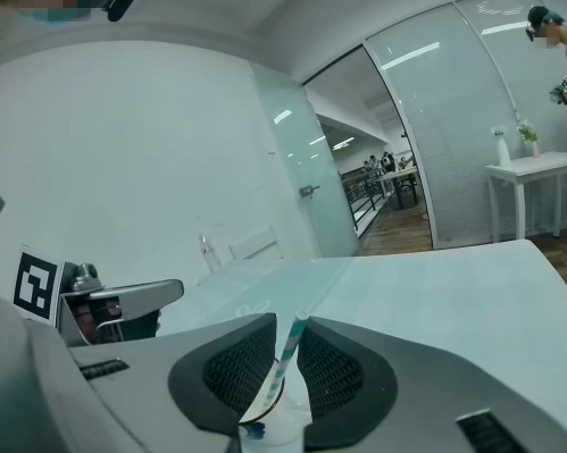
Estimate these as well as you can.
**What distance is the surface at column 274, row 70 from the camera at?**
1.447 m

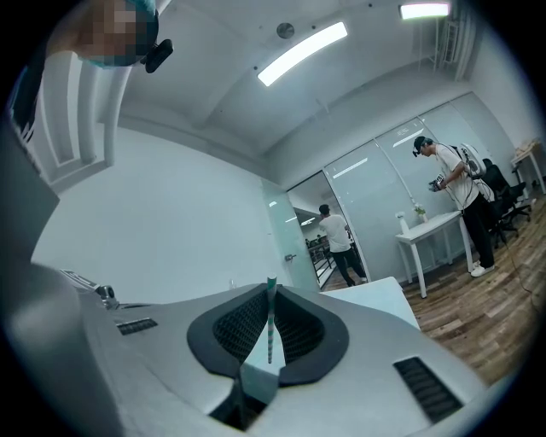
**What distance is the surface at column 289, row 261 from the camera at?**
1.723 m

